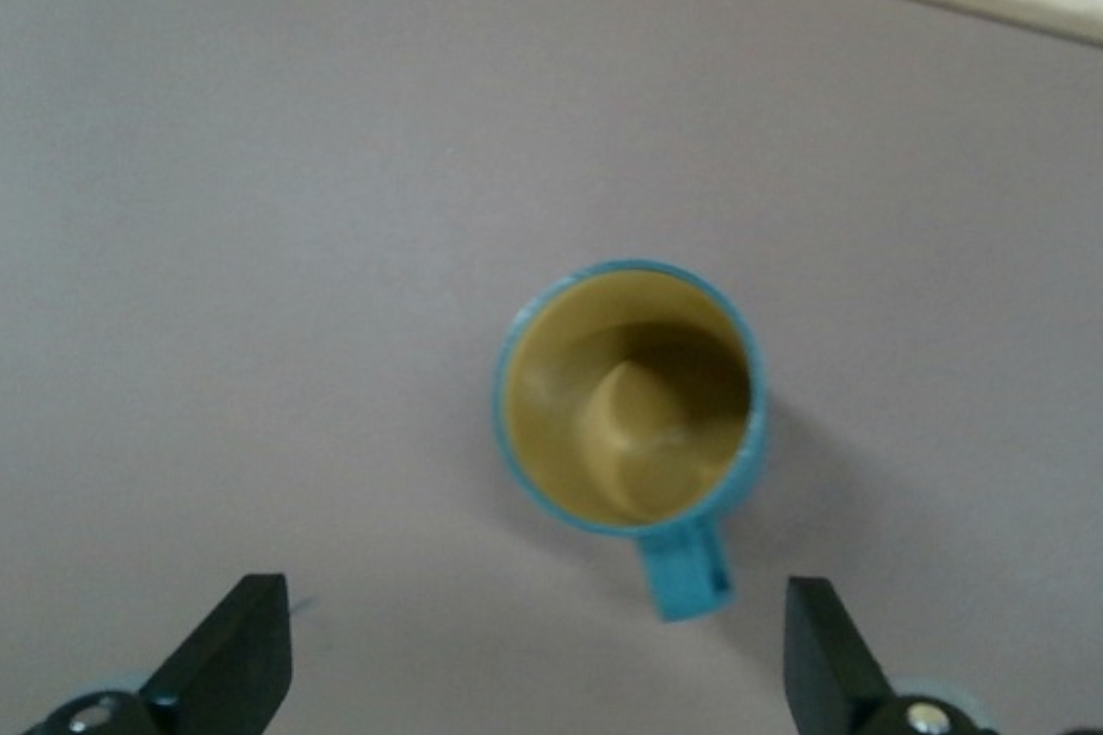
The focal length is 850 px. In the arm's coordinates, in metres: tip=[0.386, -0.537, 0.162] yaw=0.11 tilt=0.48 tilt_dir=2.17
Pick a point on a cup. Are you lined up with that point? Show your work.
Cup: at (629, 401)
Going straight down, the gripper lands at: (671, 608)
Gap right in the picture: about -0.013 m
Gap up in the picture: about 0.081 m
Picture right, in the arm's axes = (cos(yaw), sin(yaw)) = (cos(0.11), sin(0.11)) = (0.994, 0.110)
Picture up, in the arm's axes = (-sin(yaw), cos(yaw)) = (-0.110, 0.994)
Move = gap right * picture right + gap up * picture up = -0.013 * (0.994, 0.110) + 0.081 * (-0.110, 0.994) = (-0.022, 0.079) m
Target = tip + move = (0.386, -0.537) + (-0.022, 0.079) = (0.364, -0.458) m
Length of the move = sqrt((-0.022)^2 + 0.079^2) = 0.082 m
Lined up (within 0.02 m)? 0.082 >= 0.02, so no
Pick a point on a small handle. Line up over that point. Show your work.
Small handle: at (682, 557)
Going straight down, the gripper lands at: (671, 608)
Gap right in the picture: about 0.017 m
Gap up in the picture: about 0.015 m
Picture right, in the arm's axes = (cos(yaw), sin(yaw)) = (cos(0.11), sin(0.11)) = (0.994, 0.110)
Picture up, in the arm's axes = (-sin(yaw), cos(yaw)) = (-0.110, 0.994)
Move = gap right * picture right + gap up * picture up = 0.017 * (0.994, 0.110) + 0.015 * (-0.110, 0.994) = (0.015, 0.017) m
Target = tip + move = (0.386, -0.537) + (0.015, 0.017) = (0.401, -0.520) m
Length of the move = sqrt(0.015^2 + 0.017^2) = 0.023 m
Already lined up (within 0.02 m)? 0.023 >= 0.02, so no
